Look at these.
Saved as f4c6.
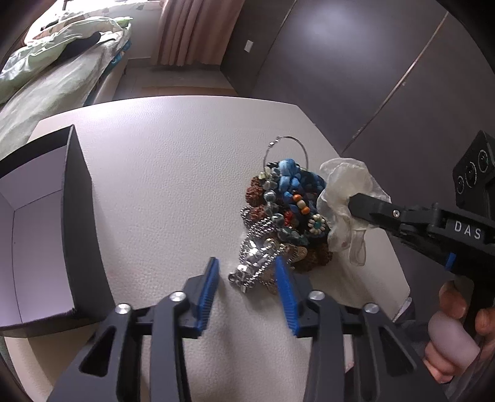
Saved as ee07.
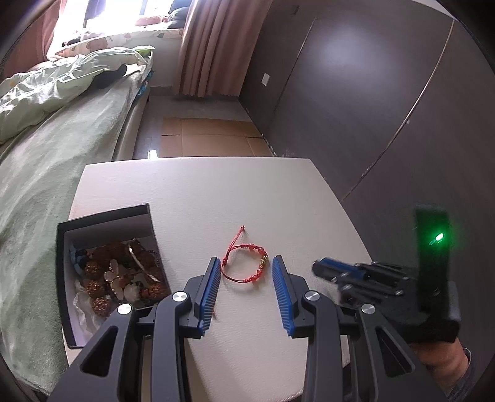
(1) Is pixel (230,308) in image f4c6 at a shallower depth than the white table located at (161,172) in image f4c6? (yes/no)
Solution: yes
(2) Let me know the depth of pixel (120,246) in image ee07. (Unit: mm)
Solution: 151 millimetres
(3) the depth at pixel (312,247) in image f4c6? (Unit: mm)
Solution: 139 millimetres
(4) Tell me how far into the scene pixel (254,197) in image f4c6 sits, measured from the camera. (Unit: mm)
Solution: 151 millimetres
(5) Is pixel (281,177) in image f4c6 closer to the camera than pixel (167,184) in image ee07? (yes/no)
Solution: yes
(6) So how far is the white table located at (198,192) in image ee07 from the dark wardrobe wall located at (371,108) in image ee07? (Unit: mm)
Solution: 678 millimetres
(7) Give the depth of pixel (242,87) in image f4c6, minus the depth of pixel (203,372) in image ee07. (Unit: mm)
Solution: 993 millimetres
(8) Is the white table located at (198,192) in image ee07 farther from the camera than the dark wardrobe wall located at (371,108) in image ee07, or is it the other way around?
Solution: the dark wardrobe wall
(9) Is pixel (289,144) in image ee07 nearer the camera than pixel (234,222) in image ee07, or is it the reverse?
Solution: pixel (234,222) in image ee07
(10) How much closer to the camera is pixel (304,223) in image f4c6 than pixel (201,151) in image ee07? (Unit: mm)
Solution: 884 millimetres
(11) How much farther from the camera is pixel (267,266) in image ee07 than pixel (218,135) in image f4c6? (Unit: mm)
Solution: 32 millimetres
